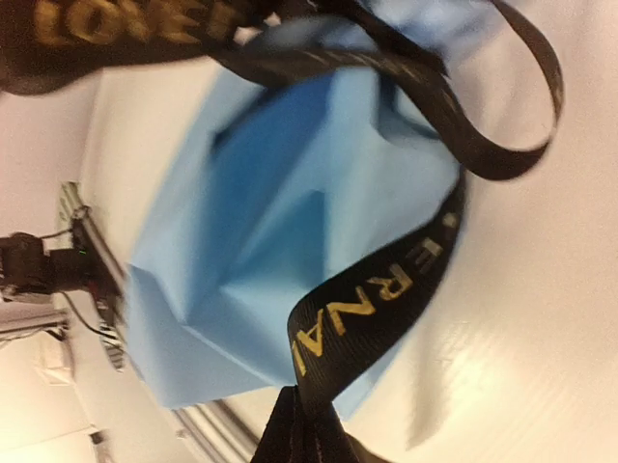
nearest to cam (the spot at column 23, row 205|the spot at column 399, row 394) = the spot at column 399, row 394
